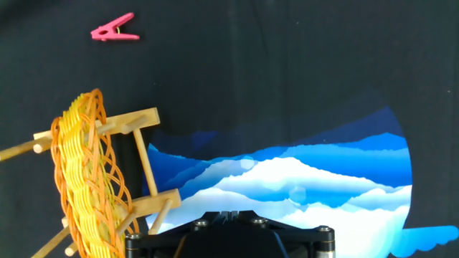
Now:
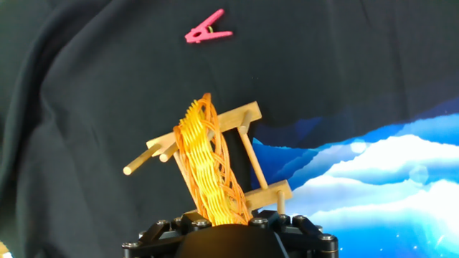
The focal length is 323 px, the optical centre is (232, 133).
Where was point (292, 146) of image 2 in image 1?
[186, 156]
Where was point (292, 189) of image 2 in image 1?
[182, 198]
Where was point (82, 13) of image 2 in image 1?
out of view
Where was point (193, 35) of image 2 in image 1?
[100, 32]
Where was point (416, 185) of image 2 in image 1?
[294, 205]
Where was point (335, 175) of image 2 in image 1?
[223, 188]
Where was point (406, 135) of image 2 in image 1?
[289, 158]
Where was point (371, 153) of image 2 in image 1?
[258, 170]
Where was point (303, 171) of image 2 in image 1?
[194, 182]
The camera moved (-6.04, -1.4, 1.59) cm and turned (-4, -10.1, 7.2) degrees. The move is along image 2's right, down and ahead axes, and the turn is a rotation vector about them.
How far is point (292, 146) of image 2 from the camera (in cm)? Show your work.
Same point in image 1: (186, 156)
Lens distortion: small
With the camera's turn undone = (186, 156) rotated by (4, 10.1, -7.2) degrees = (245, 135)
Parallax in x = 245 - 292 = -47 px
Pixels from centre = 245 - 232 = 13 px
Depth = (focal length * move right - pixels from centre * move ahead) / parallax = (323 * (-6.04) - 13 * 1.59) / (-47) = (-1950.92 - 20.67) / (-47) = -1971.59 / (-47) = 41.9 cm
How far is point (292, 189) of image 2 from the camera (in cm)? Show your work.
Same point in image 1: (182, 198)
Lens distortion: small
With the camera's turn undone = (182, 198) rotated by (4, 10.1, -7.2) degrees = (246, 176)
Parallax in x = 246 - 292 = -46 px
Pixels from centre = 246 - 232 = 14 px
Depth = (focal length * move right - pixels from centre * move ahead) / parallax = (323 * (-6.04) - 14 * 1.59) / (-46) = (-1950.92 - 22.26) / (-46) = -1973.18 / (-46) = 42.9 cm
